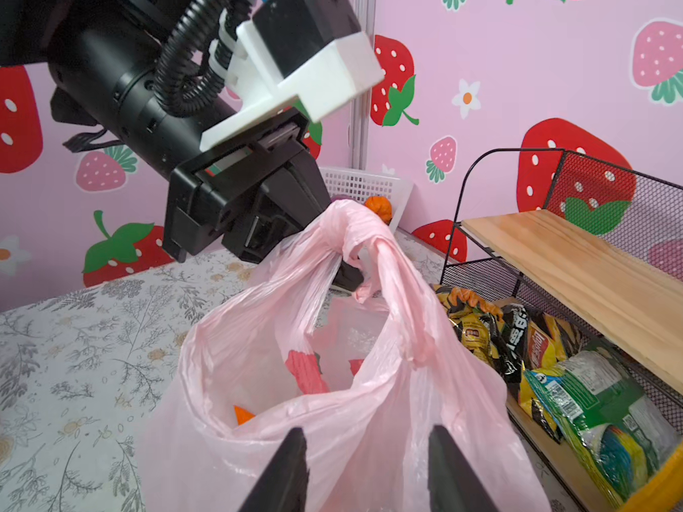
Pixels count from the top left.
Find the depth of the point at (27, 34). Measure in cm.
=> 17.5 cm
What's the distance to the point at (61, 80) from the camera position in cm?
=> 20.1 cm
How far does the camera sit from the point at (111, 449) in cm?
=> 36.8 cm
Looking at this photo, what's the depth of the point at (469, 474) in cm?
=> 7.2 cm
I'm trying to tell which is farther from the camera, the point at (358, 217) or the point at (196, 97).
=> the point at (196, 97)
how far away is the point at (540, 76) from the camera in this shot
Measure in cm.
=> 50.1 cm
